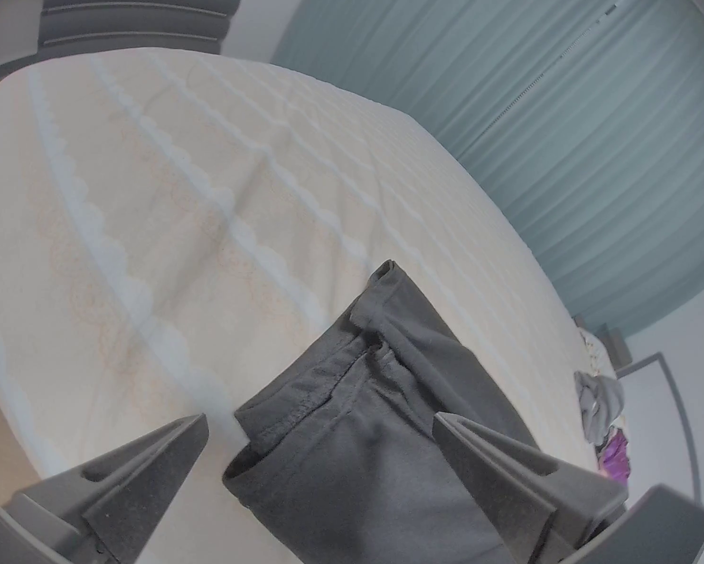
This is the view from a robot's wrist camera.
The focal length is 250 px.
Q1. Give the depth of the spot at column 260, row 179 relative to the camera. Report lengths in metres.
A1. 0.183 m

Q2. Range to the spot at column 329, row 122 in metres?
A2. 0.359 m

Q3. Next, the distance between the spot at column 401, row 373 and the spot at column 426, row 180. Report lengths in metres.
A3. 0.430 m

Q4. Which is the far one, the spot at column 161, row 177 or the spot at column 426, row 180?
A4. the spot at column 426, row 180

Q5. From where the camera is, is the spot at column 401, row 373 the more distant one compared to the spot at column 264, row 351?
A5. yes

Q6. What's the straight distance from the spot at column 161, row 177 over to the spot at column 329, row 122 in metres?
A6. 0.310 m

